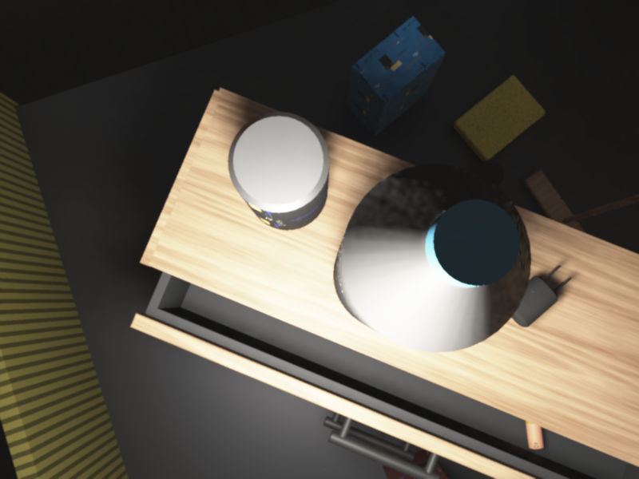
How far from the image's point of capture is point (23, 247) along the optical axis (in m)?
0.82

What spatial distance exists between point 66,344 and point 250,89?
1.423 feet

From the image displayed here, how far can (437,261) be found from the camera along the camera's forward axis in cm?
22.7

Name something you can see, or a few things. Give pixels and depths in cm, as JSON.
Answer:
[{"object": "bottle", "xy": [434, 259], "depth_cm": 23.1}, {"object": "sponge", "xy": [498, 119], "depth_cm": 92.6}, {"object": "charger", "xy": [537, 299], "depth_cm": 51.3}, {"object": "can", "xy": [280, 169], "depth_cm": 42.1}]

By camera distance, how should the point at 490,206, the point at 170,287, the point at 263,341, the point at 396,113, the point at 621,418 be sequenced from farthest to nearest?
the point at 396,113
the point at 263,341
the point at 170,287
the point at 621,418
the point at 490,206

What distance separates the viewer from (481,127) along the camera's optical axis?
92.5 centimetres

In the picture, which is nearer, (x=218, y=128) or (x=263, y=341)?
(x=218, y=128)

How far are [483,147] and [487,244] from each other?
0.73m

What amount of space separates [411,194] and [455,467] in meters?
0.73

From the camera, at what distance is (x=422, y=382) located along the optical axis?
65.3 cm

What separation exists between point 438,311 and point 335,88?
73.3 centimetres

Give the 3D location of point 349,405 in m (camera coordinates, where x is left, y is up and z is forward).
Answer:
(-0.024, -0.135, 0.536)

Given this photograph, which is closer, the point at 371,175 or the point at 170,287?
the point at 371,175

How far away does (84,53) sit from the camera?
75.99 inches

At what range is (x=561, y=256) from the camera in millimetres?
538

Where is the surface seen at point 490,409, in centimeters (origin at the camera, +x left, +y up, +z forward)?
(-16.9, -16.8, 65.1)

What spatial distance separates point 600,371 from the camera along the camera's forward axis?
529mm

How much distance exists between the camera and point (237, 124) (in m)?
0.55
